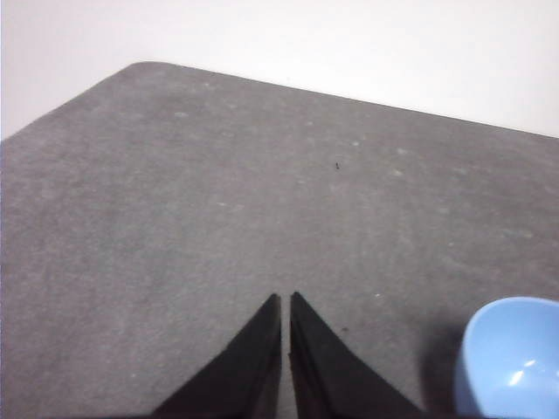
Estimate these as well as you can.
Which way, and how far, should the hand shift sideways to be centered on the blue bowl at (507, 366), in cm? A rough figure will do.
right: 14 centimetres
If the hand keeps moving straight where it points, how far until the fingertips are level with the blue bowl, in cm? A rough figure will do.
about 10 centimetres
how much up/down does the arm need to go, in the tool frame, to face the blue bowl straight on
Use cm. A rough figure will do.
down: 11 centimetres
